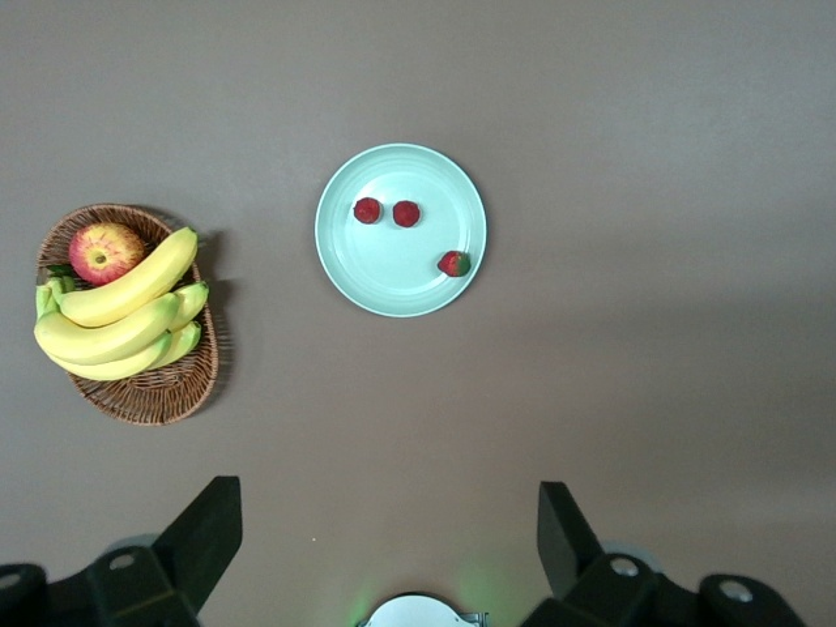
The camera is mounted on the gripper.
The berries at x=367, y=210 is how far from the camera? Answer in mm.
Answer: 584 mm
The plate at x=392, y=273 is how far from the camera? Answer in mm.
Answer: 618 mm
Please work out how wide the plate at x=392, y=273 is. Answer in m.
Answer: 0.201 m
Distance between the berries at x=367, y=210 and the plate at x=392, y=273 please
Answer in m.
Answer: 0.082 m
